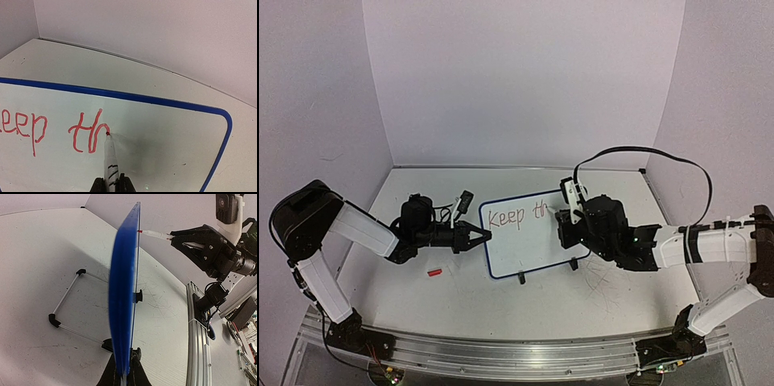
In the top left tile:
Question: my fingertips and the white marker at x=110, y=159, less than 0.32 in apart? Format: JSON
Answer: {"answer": false}

